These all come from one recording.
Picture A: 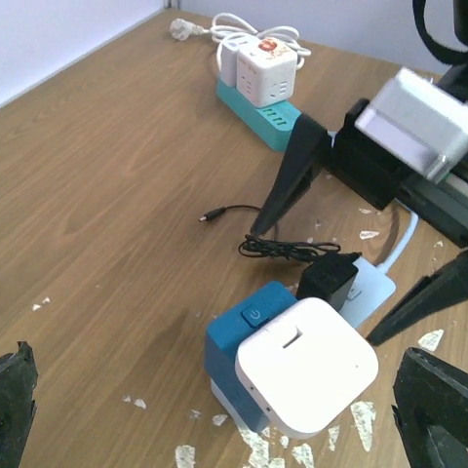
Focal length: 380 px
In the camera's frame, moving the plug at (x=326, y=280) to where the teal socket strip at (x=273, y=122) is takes 0.003 meters left, 0.168 meters up and 0.202 meters forward.
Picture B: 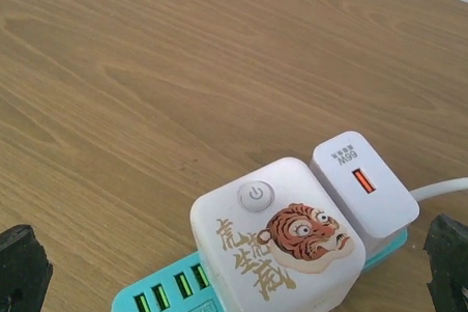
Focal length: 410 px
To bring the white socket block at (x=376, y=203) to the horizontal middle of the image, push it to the left.
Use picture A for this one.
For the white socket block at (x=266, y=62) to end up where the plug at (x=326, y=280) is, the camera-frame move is 0.014 meters right, 0.229 meters down and 0.177 meters back.
